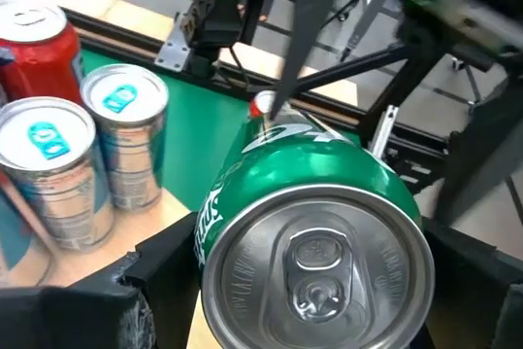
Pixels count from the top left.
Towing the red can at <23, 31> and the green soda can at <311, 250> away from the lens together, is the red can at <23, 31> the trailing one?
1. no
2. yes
1
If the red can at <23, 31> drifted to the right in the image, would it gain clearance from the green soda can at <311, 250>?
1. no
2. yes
1
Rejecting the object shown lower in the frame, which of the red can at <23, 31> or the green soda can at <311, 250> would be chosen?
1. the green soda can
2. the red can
2
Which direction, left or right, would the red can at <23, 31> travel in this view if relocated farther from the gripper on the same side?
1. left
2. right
1
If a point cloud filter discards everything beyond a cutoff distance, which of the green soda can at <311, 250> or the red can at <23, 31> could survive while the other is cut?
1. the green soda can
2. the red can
1
